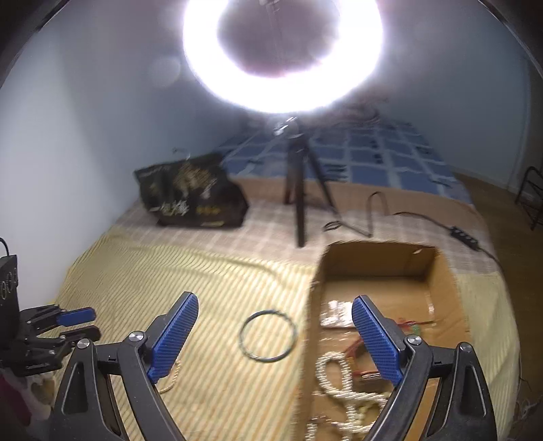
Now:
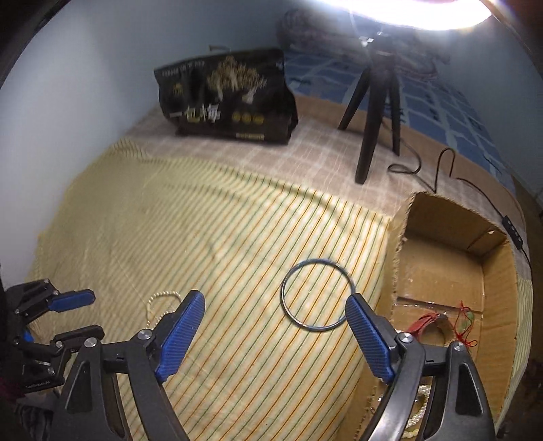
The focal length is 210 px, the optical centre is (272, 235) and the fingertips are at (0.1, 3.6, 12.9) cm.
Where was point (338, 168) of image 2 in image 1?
[282, 238]
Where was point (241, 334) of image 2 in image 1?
[213, 369]
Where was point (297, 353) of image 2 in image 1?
[256, 379]
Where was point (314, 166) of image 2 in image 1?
[261, 241]
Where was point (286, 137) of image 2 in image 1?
[239, 221]
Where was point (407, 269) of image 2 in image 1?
[340, 305]
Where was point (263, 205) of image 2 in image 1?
[223, 277]
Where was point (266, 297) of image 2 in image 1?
[230, 341]
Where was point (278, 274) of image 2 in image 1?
[237, 325]
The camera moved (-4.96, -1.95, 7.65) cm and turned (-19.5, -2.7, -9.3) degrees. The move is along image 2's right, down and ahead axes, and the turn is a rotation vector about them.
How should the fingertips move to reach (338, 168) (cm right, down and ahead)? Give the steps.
Same point in image 1: (282, 238)
Lens distortion: too large to triangulate
Depth ≈ 26.5 cm
Right of the camera ≈ 8.9 cm
Down from the camera ≈ -9.1 cm
From the fingertips = (right, down, depth) − fingertips = (8.9, -9.1, 26.5) − (0.1, 3.6, 12.9) = (8.8, -12.7, 13.6) cm
Between the fingers? no
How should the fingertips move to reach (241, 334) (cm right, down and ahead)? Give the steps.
Same point in image 1: (213, 369)
Lens distortion: too large to triangulate
Depth ≈ 17.3 cm
Right of the camera ≈ -2.9 cm
Down from the camera ≈ 9.0 cm
From the fingertips = (right, down, depth) − fingertips = (-2.9, 9.0, 17.3) − (0.1, 3.6, 12.9) = (-3.0, 5.4, 4.4) cm
Between the fingers? no
